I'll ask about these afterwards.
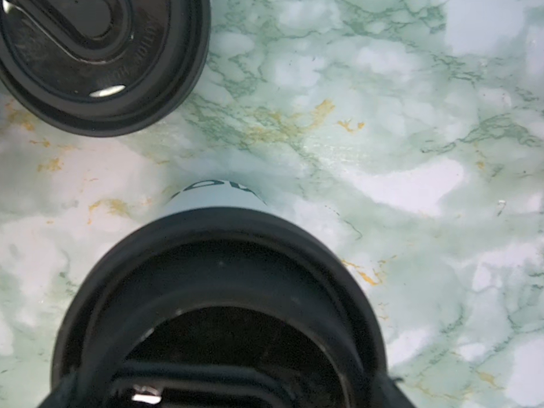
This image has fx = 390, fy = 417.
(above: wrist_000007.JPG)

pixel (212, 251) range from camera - 9.1 centimetres.
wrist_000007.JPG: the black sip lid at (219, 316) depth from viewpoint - 8.6 centimetres.
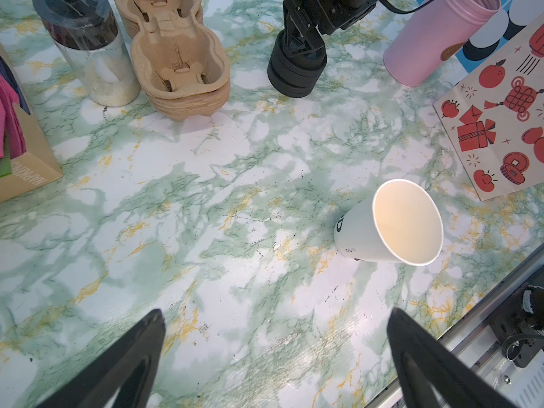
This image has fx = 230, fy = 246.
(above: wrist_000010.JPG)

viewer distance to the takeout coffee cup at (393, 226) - 31.0 centimetres.
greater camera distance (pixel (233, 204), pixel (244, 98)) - Pixel (244, 98).
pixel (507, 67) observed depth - 34.7 centimetres.
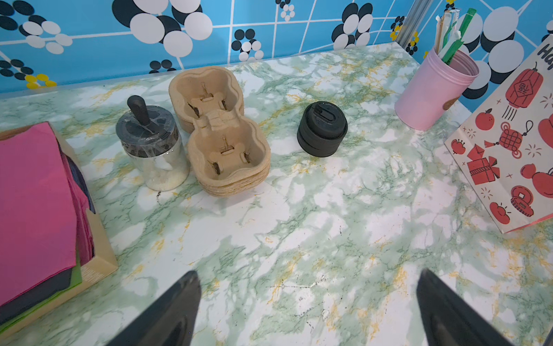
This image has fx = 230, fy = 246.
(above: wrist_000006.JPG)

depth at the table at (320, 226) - 38.7 centimetres.
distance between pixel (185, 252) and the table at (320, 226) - 19.9 centimetres.
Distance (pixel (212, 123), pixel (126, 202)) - 16.1 centimetres.
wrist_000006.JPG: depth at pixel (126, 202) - 37.5 centimetres.
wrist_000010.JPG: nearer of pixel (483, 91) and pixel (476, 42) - Pixel (483, 91).
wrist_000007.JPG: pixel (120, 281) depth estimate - 9.1 centimetres.
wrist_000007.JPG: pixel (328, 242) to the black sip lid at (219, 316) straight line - 14.1 centimetres.
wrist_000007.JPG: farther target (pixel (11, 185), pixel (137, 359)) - Pixel (11, 185).
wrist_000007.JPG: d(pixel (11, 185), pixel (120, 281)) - 13.9 centimetres.
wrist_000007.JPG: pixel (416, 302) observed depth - 23.8 centimetres.
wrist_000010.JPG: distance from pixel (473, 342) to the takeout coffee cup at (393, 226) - 20.9 centimetres.
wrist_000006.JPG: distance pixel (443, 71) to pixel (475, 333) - 50.1 centimetres.
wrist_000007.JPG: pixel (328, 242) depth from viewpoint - 22.0 centimetres.
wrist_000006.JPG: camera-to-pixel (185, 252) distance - 35.1 centimetres.
